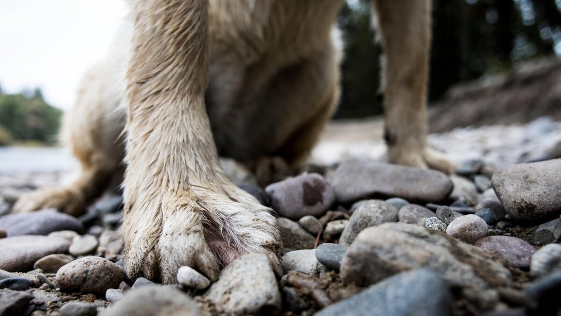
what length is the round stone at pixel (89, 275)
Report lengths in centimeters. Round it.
About 4 centimeters
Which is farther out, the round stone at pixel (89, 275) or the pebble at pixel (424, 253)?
The round stone
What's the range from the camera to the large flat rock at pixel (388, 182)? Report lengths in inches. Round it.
About 15 inches
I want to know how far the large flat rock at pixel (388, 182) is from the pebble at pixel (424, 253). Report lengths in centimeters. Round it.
About 16 centimeters
